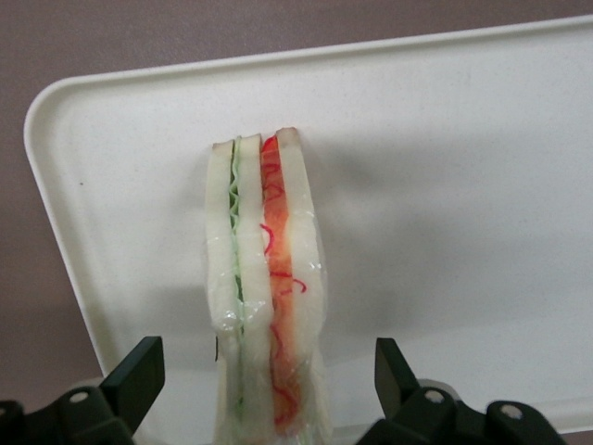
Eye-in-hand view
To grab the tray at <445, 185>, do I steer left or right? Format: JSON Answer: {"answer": "right"}
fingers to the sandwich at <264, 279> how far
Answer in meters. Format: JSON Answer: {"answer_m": 0.038}
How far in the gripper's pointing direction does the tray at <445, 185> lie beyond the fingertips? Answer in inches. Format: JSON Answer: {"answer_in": 2.2}
